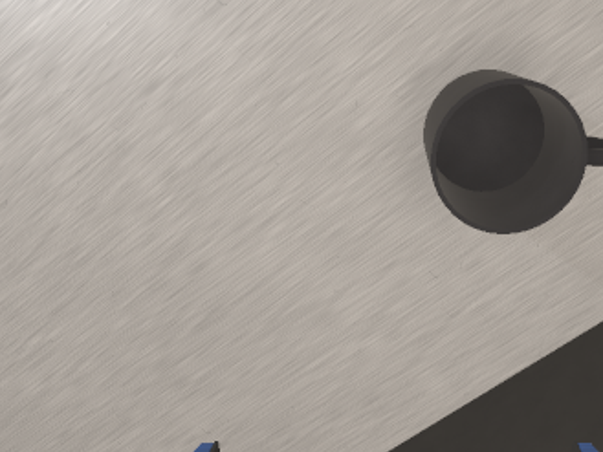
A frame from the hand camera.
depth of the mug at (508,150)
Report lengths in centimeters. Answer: Roughly 41.0 cm from the viewpoint.
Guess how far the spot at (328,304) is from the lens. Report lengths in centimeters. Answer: It's 47.2 cm away.
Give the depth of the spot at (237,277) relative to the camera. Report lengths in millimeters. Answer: About 477 mm from the camera.
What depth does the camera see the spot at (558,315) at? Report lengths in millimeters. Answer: Around 445 mm.
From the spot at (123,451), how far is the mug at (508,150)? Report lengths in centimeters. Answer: It's about 42.3 cm.
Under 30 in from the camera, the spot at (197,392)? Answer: Yes.
